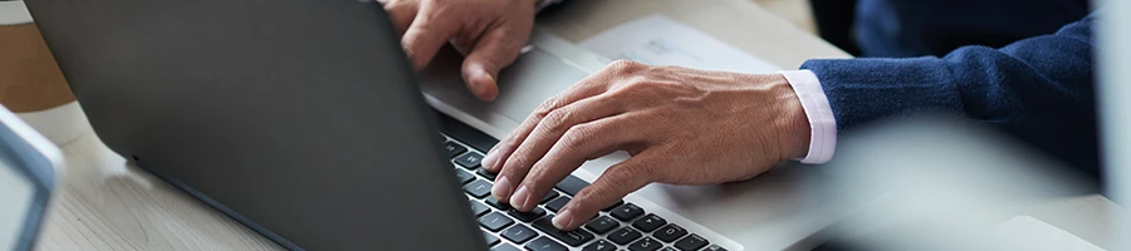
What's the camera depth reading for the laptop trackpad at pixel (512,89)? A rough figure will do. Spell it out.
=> ninety-eight centimetres
